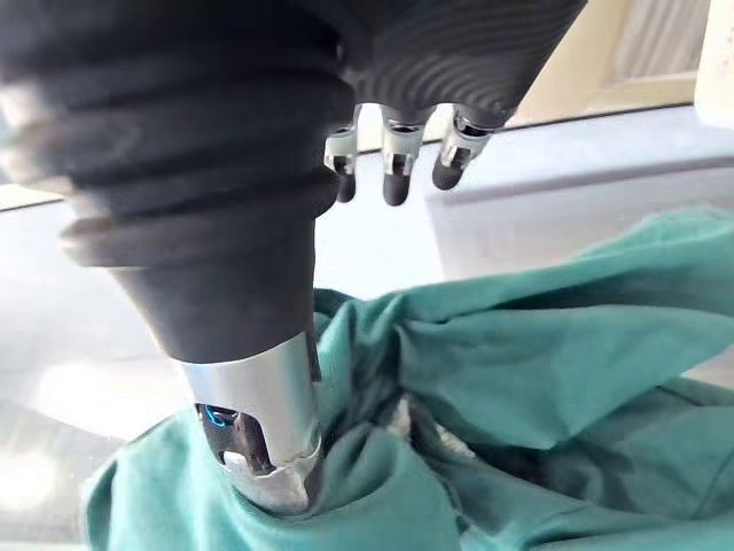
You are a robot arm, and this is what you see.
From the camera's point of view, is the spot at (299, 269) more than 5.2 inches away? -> no
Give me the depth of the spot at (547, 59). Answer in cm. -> approximately 7.8 centimeters
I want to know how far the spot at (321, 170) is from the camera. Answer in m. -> approximately 0.067 meters
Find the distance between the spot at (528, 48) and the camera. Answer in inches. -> approximately 2.8 inches
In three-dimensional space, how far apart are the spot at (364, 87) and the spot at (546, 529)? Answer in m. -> approximately 0.126 meters
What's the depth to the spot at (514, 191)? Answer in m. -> approximately 0.696 meters
